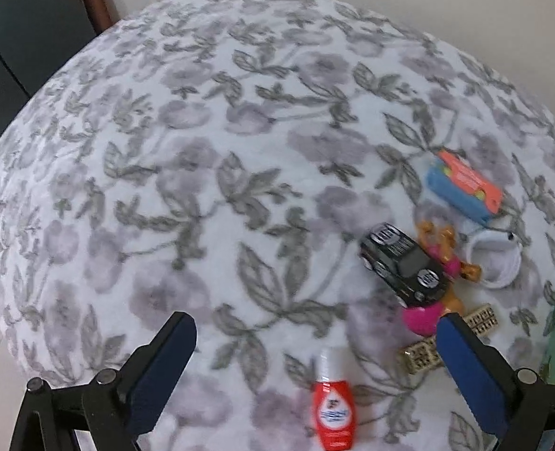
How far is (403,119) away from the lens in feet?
0.855

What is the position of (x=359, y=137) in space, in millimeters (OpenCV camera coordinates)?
(75, -84, 256)

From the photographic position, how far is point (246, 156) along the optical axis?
258 mm

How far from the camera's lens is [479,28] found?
0.902ft

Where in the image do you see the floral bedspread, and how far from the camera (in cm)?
(183, 172), 25.9 cm

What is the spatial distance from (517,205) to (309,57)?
0.289m

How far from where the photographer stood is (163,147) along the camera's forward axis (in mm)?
275

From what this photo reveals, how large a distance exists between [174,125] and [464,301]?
1.059 feet

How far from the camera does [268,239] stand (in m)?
0.226

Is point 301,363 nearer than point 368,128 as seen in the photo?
Yes

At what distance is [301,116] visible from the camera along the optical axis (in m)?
0.273

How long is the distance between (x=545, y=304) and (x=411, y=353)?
155 mm

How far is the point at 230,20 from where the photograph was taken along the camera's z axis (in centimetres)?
37.4

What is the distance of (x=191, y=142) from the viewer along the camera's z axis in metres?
0.272

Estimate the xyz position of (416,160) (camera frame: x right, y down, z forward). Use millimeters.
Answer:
(126, -60, 240)

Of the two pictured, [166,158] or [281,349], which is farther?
[166,158]

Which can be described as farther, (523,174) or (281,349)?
(523,174)

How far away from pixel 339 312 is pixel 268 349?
58mm
